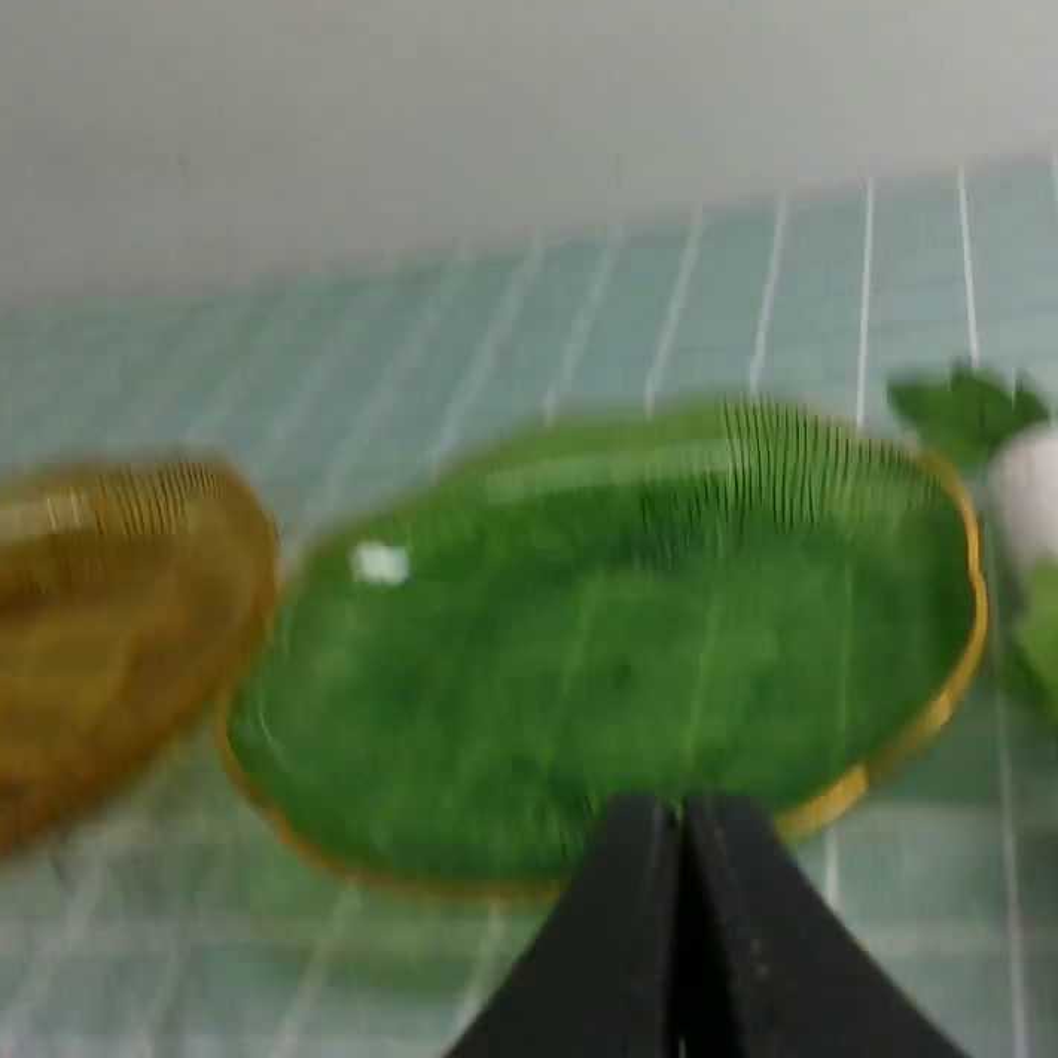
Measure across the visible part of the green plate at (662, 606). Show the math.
Actual size ≈ 22.3 cm
Edge pixels: (225, 726), (979, 564)
Size in the image = √((979 - 225)² + (726 - 564)²) = 771 px
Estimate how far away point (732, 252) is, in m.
0.64
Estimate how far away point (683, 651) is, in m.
0.43
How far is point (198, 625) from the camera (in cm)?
45.8
